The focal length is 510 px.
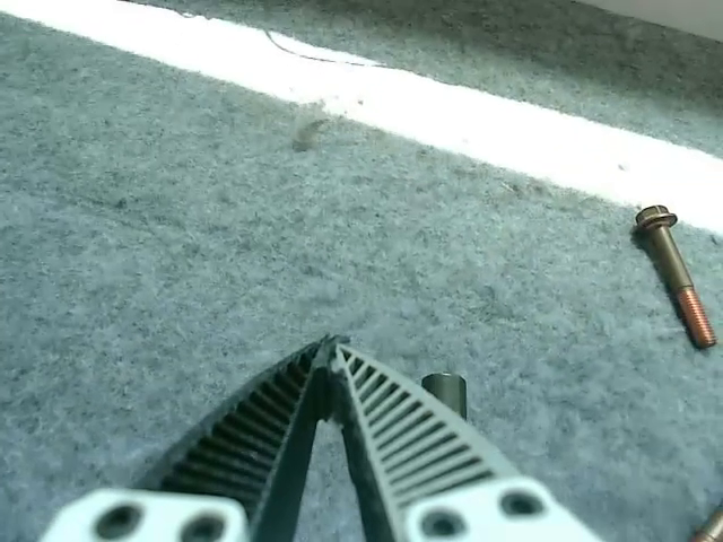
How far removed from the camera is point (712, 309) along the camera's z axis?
0.830ft

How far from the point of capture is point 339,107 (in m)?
0.290

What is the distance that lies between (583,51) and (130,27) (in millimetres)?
297

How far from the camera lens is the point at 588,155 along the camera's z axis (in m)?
0.300

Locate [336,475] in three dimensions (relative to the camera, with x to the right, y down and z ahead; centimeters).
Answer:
(-0.9, 7.5, 18.6)

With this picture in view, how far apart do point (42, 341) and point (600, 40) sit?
393mm

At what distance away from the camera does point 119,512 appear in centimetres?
7.1

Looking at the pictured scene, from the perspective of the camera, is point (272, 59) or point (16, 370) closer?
point (16, 370)

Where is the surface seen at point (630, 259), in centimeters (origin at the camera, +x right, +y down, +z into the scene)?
(13.8, -0.6, 26.3)

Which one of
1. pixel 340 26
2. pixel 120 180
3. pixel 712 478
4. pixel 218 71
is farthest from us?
pixel 340 26

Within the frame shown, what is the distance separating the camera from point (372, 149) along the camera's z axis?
0.276 metres

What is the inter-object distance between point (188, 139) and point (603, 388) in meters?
0.230

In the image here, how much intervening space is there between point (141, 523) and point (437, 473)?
4.5 cm

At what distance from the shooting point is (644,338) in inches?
9.38

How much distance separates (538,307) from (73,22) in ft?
0.995

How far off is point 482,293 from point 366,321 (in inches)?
2.29

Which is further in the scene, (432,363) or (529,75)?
(529,75)

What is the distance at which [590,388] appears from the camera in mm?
220

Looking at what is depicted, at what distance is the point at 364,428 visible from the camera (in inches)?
3.84

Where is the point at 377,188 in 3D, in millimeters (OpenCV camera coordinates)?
(8, -42, 262)

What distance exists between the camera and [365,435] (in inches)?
3.76

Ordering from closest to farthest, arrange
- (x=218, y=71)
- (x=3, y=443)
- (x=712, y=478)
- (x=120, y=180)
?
(x=3, y=443) < (x=712, y=478) < (x=120, y=180) < (x=218, y=71)

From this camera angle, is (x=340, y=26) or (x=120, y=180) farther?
(x=340, y=26)
